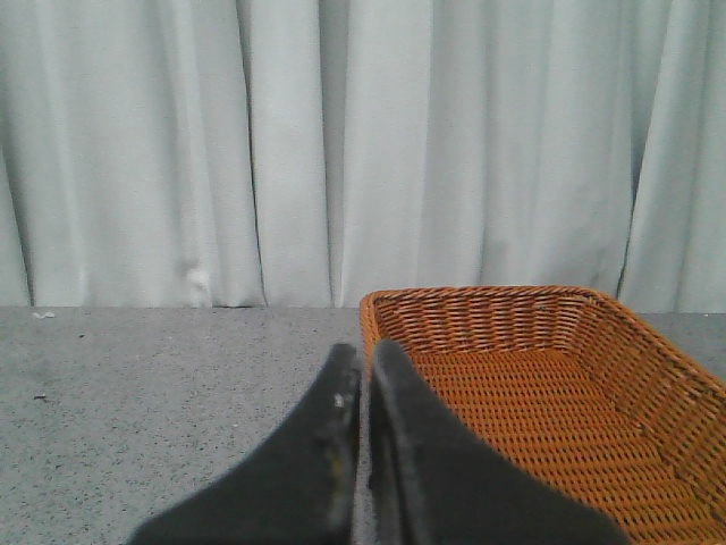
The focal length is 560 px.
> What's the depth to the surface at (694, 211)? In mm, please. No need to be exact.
The surface at (694, 211) has a depth from the camera of 674 mm.
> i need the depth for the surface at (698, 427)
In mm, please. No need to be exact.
From the viewpoint of this photo, the surface at (698, 427) is 376 mm away.
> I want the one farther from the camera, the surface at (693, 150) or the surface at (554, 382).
Between the surface at (554, 382) and the surface at (693, 150), the one that lies farther from the camera is the surface at (693, 150).
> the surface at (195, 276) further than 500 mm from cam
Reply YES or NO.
YES
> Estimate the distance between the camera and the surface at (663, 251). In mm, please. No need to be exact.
The z-distance from the camera to the surface at (663, 251) is 660 mm.
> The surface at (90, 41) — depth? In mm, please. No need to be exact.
The estimated depth of the surface at (90, 41) from the camera is 575 mm.
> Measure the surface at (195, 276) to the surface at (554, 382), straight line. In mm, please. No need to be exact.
The distance separating the surface at (195, 276) and the surface at (554, 382) is roughly 414 mm.
